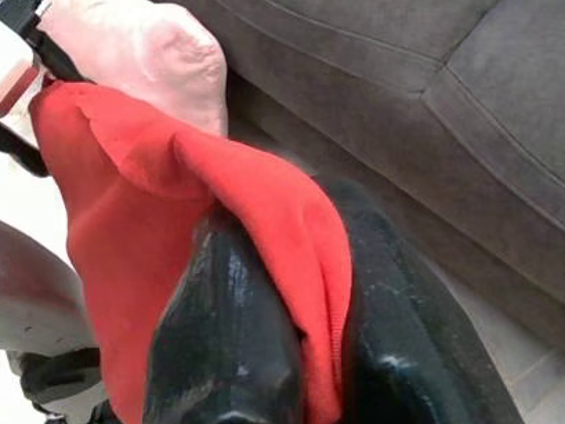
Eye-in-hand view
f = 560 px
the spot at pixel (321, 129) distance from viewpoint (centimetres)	65.4
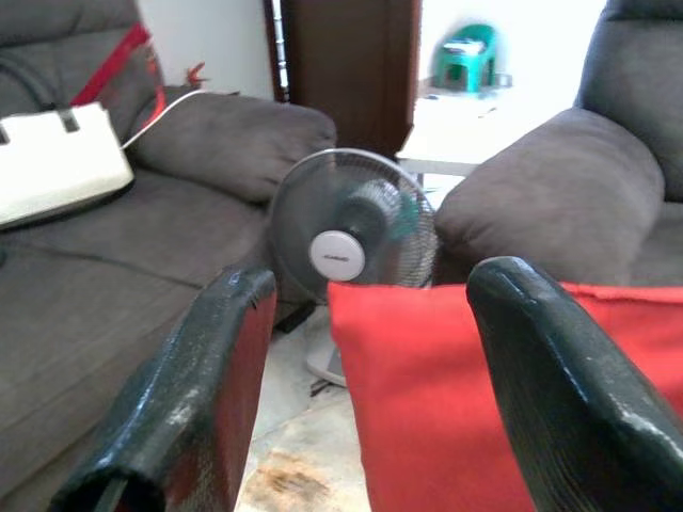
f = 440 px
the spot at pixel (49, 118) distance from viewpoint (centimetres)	85.4
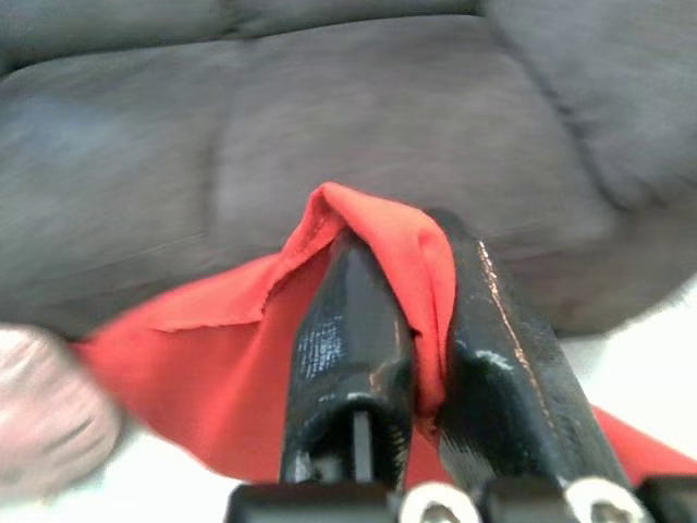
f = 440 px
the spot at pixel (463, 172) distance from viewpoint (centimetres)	53.4
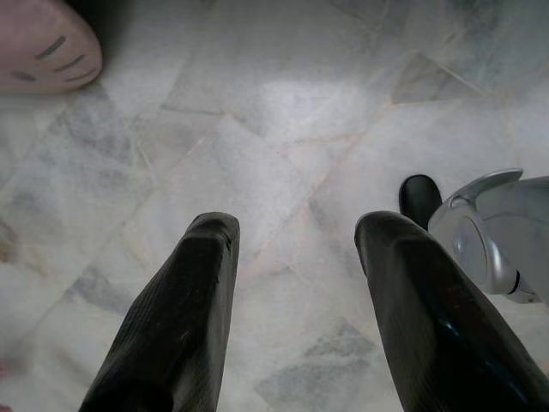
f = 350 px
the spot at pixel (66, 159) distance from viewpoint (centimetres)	80.5
